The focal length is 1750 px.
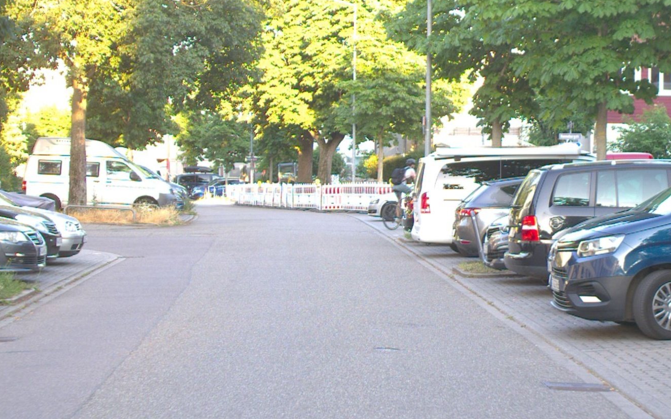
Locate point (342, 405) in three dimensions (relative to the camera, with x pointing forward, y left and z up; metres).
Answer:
(11.77, -0.05, -1.31)

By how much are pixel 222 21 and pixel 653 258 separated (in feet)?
114

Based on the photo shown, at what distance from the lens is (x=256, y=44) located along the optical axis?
5123 cm

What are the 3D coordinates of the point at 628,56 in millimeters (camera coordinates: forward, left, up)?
(25747, -4350, 2256)

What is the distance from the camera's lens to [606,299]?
52.1 ft

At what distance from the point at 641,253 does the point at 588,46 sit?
10.5 metres

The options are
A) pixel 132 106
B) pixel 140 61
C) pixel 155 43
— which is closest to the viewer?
pixel 155 43

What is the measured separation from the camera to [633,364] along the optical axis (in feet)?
48.1

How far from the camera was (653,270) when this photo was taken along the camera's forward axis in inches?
619

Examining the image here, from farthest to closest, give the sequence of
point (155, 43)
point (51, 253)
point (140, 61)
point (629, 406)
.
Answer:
point (140, 61)
point (155, 43)
point (51, 253)
point (629, 406)

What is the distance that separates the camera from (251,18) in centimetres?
4943

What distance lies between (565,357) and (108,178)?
132 feet

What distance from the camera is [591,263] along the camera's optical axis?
1609 cm

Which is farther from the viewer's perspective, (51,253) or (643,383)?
(51,253)

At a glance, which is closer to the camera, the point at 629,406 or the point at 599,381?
the point at 629,406

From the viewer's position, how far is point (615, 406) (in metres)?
12.2

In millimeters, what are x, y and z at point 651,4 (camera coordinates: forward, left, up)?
(25599, -4654, 3002)

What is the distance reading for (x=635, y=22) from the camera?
83.8ft

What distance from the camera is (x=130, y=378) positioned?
13723 millimetres

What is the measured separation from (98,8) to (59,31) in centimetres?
124

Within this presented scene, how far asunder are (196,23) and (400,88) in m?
22.0

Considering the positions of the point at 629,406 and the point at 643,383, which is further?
the point at 643,383

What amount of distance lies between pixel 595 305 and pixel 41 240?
407 inches
